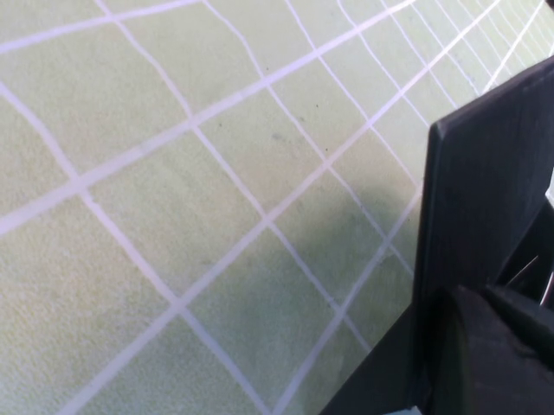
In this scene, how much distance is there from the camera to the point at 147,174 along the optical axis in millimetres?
147

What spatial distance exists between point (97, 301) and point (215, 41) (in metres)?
0.111

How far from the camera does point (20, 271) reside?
0.376 feet

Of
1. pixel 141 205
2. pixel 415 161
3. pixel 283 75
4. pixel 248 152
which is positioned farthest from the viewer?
pixel 415 161

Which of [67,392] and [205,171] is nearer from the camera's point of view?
[67,392]

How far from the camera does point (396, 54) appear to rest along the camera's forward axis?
29.0 centimetres

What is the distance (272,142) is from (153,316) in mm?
84

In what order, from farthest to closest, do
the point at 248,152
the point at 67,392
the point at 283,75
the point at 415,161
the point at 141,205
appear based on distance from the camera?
1. the point at 415,161
2. the point at 283,75
3. the point at 248,152
4. the point at 141,205
5. the point at 67,392

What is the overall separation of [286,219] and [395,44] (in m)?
0.165

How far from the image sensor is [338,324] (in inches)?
6.73

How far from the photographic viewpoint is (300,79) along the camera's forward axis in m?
0.219

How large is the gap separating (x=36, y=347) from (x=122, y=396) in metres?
0.021

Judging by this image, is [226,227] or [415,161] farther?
[415,161]

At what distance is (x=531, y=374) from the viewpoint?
77 millimetres

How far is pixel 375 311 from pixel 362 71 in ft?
0.416

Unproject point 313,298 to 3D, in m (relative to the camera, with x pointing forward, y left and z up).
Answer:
(0.169, -0.013, -0.027)

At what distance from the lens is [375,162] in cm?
23.0

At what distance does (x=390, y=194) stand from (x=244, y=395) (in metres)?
0.120

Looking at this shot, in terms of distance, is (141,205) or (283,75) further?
(283,75)

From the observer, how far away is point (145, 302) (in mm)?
131

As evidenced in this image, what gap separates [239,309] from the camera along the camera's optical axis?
14.8 cm

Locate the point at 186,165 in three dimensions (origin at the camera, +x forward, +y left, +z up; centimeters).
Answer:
(15.8, 2.6, 1.5)

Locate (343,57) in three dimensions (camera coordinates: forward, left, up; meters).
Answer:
(0.250, -0.033, 0.075)
